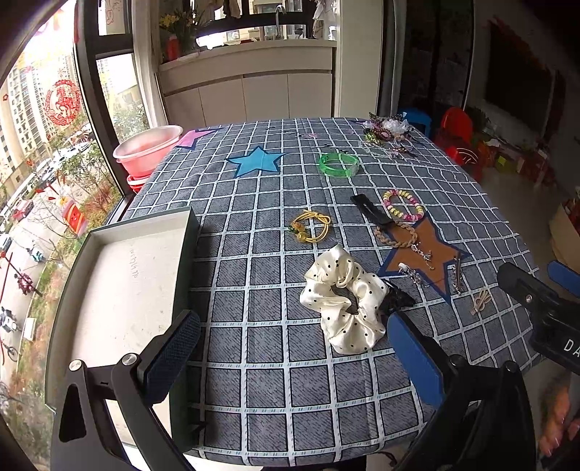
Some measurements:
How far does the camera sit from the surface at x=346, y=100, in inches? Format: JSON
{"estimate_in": 45.3}
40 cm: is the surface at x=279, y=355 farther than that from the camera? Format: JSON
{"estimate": false}
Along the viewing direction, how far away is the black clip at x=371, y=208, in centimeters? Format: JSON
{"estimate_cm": 31.1}
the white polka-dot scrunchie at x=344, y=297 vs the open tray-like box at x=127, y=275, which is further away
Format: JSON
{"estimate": "open tray-like box"}
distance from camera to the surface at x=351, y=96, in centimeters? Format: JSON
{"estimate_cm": 112.8}
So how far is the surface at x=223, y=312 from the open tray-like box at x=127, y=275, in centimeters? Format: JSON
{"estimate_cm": 15.6}
